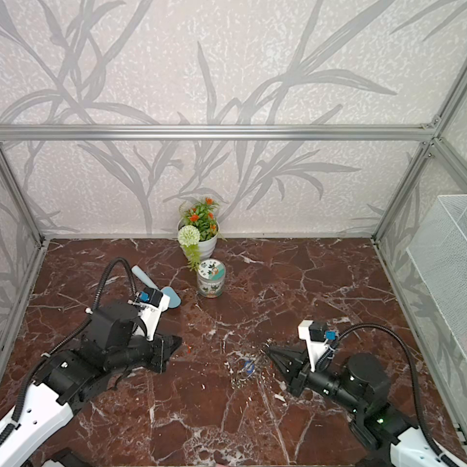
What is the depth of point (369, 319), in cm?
103.5
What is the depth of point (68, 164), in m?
1.066
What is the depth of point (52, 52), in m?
0.839
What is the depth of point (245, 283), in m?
1.121
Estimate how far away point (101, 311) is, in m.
0.547
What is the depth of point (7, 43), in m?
0.817
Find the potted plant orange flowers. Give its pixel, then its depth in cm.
(198, 228), 106.5 cm
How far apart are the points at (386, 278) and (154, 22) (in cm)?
96.6
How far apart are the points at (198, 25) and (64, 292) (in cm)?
79.5
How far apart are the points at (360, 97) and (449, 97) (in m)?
0.216
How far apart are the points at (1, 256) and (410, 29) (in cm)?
121.1
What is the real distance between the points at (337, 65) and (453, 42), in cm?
25.4
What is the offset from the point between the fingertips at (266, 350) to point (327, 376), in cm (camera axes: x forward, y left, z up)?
-8.1, -9.9, -3.2
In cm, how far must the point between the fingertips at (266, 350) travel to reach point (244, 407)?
19.9
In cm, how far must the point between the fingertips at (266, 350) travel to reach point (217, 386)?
21.2
